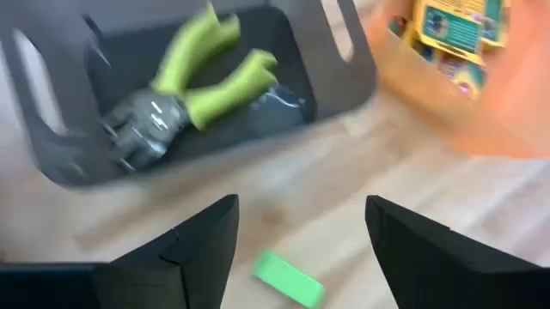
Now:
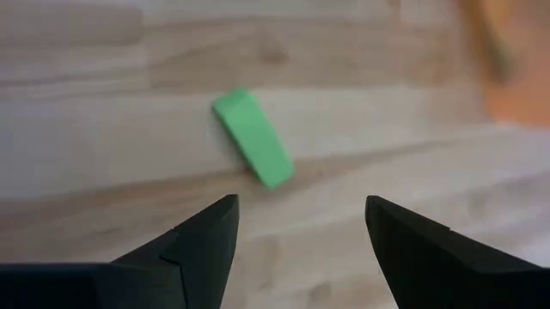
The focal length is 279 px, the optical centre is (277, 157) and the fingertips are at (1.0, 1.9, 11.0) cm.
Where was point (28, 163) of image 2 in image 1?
out of view
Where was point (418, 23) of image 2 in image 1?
[366, 130]
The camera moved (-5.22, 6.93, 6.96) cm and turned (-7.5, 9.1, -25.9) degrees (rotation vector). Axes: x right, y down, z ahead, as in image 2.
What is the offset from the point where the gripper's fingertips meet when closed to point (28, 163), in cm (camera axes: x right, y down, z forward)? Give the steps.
Same point in image 1: out of view, so can't triangulate
Depth: about 13.3 cm
Right of the camera = (x - centre x) * depth / focal length = (28 - 277) * 13.3 / 279 = -11.9 cm
Down from the camera = (y - centre y) * depth / focal length = (163 - 157) * 13.3 / 279 = 0.3 cm
From the fingertips = (right, down, depth) - fingertips = (-11.9, 0.3, 13.3) - (1.0, 1.9, 11.0) = (-12.9, -1.6, 2.3) cm
Would the fingertips close on that exact spot? no
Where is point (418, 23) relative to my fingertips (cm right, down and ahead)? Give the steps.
Same point in image 1: (366, 130)
Lens distortion: small
Without the rotation = (366, 130) rotated by (7.5, -9.1, 25.9) degrees = (332, 127)
Parallax in y = 127 - 23 = 104 px
Pixels from centre = 127 - 157 = -30 px
Depth = (focal length * move down - pixels from centre * move ahead) / parallax = (279 * 6.93 - (-30) * 6.96) / 104 = (1933.47 - (-208.8)) / 104 = 2142.27 / 104 = 20.6 cm
Right of the camera: about 10.6 cm
Down from the camera: about -10.0 cm
From the fingertips = (right, down, depth) - fingertips = (10.6, -10.0, 20.6) - (1.0, 1.9, 11.0) = (9.6, -11.9, 9.6) cm
Would the fingertips close on that exact spot? no
